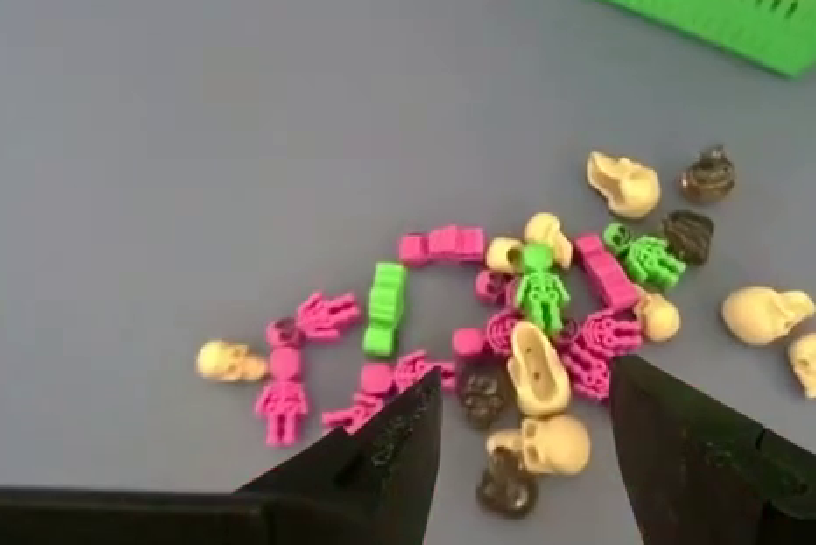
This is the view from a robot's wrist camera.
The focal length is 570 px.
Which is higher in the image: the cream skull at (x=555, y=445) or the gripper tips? The gripper tips are higher in the image.
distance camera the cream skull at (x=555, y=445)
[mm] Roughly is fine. The z-distance from the camera to the cream skull at (x=555, y=445) is 189 mm.
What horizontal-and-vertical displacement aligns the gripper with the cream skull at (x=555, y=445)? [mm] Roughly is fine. Before approaching the cream skull at (x=555, y=445), the arm must first move 21 mm right and 59 mm down.
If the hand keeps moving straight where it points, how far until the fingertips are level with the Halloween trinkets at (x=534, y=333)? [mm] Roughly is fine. Moving straight along its axis, the tool tip reaches the level of the Halloween trinkets at (x=534, y=333) after 82 mm.
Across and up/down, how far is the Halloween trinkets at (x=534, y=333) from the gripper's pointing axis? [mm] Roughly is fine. To line the gripper up with the Halloween trinkets at (x=534, y=333) in its own frame, it should move 15 mm right and 27 mm down.
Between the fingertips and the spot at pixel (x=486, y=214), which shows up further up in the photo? In the photo, the spot at pixel (x=486, y=214) appears further up.
